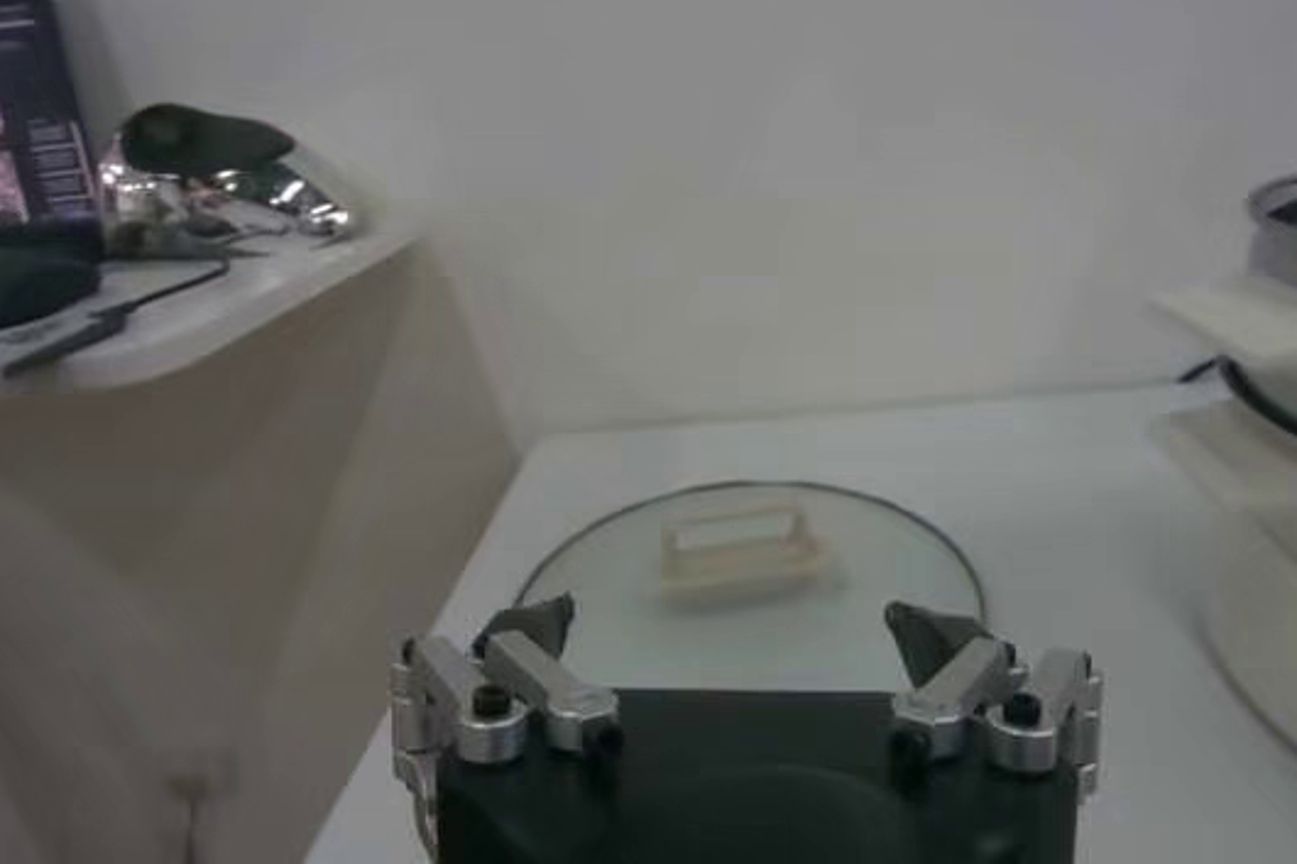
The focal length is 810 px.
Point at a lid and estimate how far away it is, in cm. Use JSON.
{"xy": [730, 581], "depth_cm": 45.9}
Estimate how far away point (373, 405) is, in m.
0.752
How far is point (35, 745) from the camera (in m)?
0.949
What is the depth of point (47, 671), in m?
0.904
